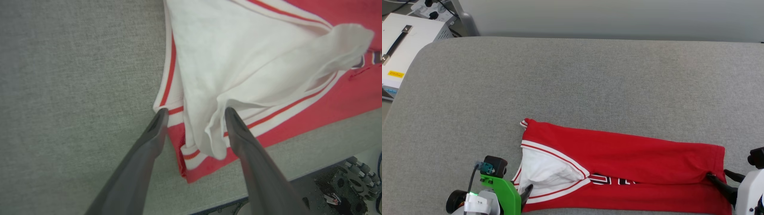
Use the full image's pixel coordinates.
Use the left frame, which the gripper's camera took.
From the viewpoint of this photo, the white sleeve at pixel (x=253, y=59) is 11.6 cm away.
Going straight from the white sleeve at pixel (x=253, y=59) to the point at (x=32, y=39) covers 16.1 cm.
In camera coordinates, the point at (x=32, y=39) has a depth of 9.4 cm.
